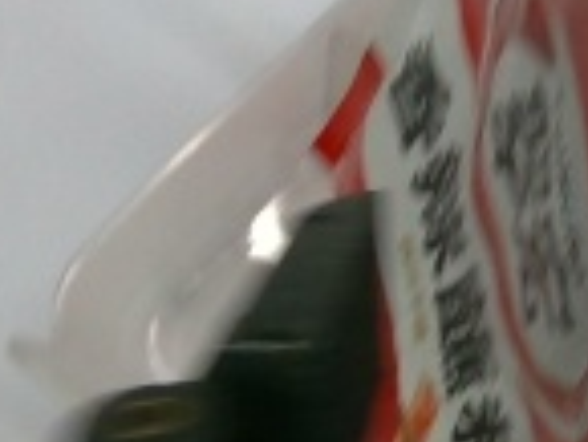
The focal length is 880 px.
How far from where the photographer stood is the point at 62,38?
33.7 centimetres

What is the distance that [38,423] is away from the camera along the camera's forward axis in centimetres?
28.9

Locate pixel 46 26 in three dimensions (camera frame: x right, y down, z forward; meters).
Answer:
(-0.084, -0.069, 0.339)

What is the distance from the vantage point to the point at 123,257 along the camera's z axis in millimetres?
307

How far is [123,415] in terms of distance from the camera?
7.2cm

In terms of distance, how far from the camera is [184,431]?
68mm

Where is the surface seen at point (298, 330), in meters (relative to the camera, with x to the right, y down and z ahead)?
(0.001, 0.009, 0.077)

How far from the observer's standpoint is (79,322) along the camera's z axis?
0.300 metres

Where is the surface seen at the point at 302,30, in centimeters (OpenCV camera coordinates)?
(0.4, -7.1, 33.3)

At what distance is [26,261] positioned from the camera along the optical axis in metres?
0.308

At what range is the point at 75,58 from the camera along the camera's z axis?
33.4cm

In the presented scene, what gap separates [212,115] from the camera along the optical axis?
32.4 centimetres
